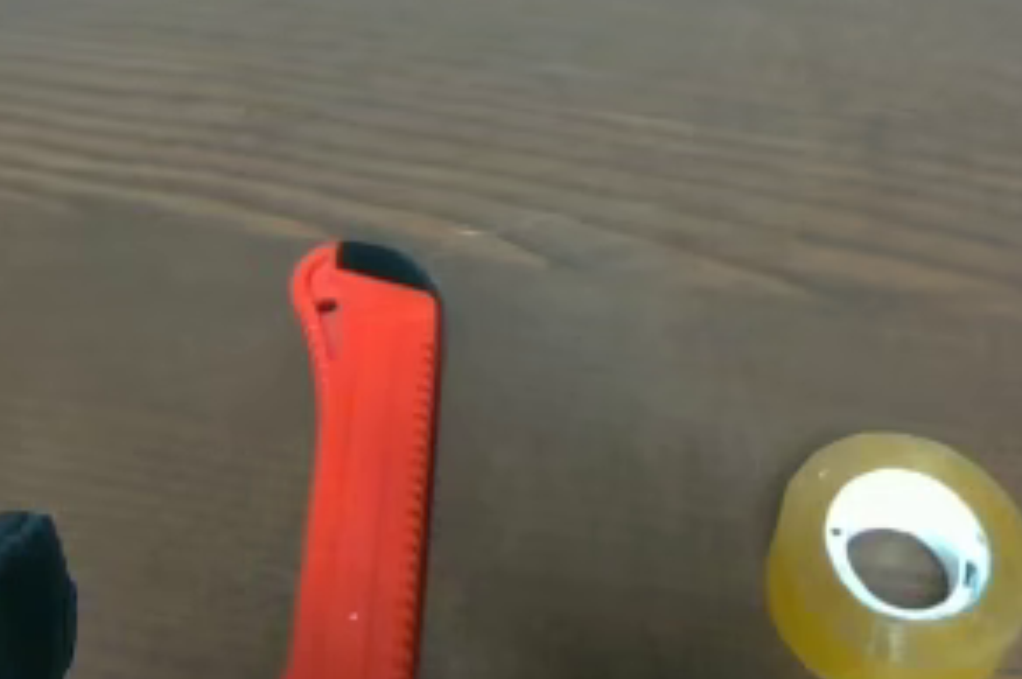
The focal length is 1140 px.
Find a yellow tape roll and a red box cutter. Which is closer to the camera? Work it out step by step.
Yellow tape roll: pixel (880, 481), depth: about 25.2 cm
Red box cutter: pixel (365, 302), depth: about 28.1 cm
Compare the depths: 25.2 < 28.1
Closer: yellow tape roll
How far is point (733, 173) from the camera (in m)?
0.350
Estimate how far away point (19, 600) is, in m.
0.091
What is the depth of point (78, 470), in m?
0.261
